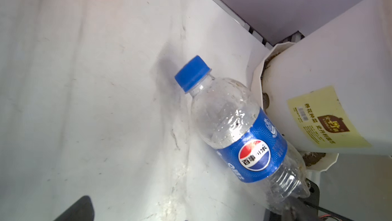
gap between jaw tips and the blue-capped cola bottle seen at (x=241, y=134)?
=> 3.1 in.
